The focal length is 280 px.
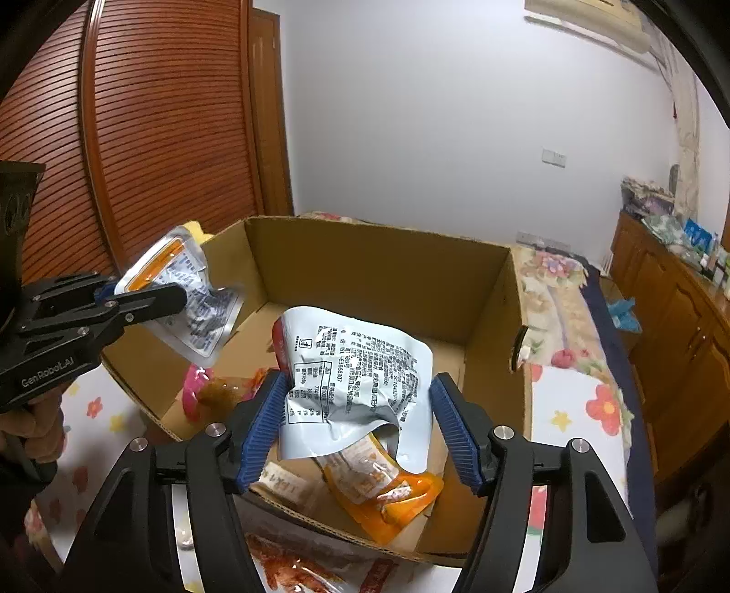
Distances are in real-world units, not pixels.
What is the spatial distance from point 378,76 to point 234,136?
1154mm

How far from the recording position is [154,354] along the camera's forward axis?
0.722ft

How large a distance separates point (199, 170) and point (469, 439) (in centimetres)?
109.4

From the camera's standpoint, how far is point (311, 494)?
0.567 feet

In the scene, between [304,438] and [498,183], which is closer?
[304,438]

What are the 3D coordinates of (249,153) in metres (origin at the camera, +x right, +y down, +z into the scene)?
(-0.456, -0.636, 1.013)

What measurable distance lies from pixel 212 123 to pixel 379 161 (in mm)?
1261

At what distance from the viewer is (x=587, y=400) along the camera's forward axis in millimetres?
210

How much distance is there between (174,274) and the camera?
0.484 ft

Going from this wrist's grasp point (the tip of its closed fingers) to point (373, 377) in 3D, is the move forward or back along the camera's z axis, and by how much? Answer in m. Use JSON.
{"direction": "back", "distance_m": 0.028}

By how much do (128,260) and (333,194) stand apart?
168.9 centimetres

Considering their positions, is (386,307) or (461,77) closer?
(386,307)

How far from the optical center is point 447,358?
28.3 cm

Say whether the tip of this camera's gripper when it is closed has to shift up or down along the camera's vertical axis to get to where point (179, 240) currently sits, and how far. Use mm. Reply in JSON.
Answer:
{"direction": "up", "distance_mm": 77}

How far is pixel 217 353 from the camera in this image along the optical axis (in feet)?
0.57

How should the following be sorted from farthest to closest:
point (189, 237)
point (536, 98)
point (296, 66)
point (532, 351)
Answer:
point (296, 66)
point (536, 98)
point (532, 351)
point (189, 237)

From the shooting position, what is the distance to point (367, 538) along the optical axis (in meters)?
0.15

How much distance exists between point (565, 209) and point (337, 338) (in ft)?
6.59

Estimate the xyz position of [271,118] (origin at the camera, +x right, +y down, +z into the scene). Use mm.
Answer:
(-630, -1351, 1674)

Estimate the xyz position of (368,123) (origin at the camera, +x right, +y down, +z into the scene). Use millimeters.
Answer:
(80, -1226, 1653)

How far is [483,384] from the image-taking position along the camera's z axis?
18.1 centimetres

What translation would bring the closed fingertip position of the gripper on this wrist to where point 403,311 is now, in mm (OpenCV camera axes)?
(49, -27, 172)

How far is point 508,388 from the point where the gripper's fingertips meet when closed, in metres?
0.08

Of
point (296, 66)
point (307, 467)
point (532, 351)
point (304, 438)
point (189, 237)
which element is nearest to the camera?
point (304, 438)

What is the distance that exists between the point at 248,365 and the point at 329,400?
22.7 centimetres

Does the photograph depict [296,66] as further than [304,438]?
Yes

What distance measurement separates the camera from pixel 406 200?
74.52 inches
